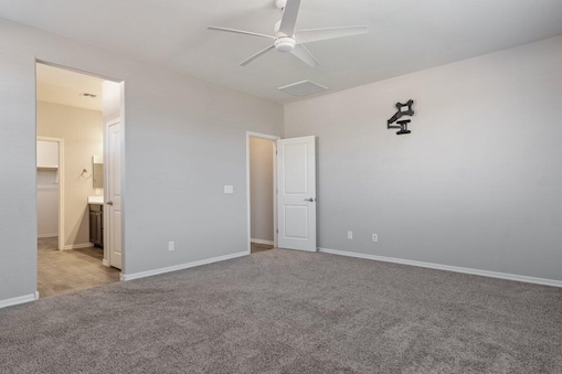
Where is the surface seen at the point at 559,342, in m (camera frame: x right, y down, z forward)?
(1.93, 1.09, 2.43)

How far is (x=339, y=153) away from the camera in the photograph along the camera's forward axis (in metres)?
5.61

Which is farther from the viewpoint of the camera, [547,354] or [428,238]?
[428,238]

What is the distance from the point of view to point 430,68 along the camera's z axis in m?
4.68

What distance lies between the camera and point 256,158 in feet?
22.9

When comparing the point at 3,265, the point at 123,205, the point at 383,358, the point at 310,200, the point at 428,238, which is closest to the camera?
the point at 383,358

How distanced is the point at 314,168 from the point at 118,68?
11.0ft

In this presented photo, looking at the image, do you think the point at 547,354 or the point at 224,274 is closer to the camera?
the point at 547,354

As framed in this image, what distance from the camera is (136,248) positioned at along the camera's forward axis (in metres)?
3.89

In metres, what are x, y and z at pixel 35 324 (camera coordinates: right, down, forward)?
(-1.98, 1.11, 2.47)

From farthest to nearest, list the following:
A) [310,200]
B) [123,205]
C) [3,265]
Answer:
1. [310,200]
2. [123,205]
3. [3,265]

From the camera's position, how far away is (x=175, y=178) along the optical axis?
172 inches

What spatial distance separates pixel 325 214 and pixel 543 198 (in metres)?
2.87

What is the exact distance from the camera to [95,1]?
274cm

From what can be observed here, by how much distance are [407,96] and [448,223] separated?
187 cm

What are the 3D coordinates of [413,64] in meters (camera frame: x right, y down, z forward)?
(1.74, -1.62, 4.50)

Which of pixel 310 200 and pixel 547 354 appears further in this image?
pixel 310 200

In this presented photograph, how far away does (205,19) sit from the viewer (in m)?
3.10

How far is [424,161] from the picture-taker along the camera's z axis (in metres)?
4.75

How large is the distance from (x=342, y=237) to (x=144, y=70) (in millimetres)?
3910

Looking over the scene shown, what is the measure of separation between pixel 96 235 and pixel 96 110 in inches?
99.4

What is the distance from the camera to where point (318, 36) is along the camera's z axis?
112 inches

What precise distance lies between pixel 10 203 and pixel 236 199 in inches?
118
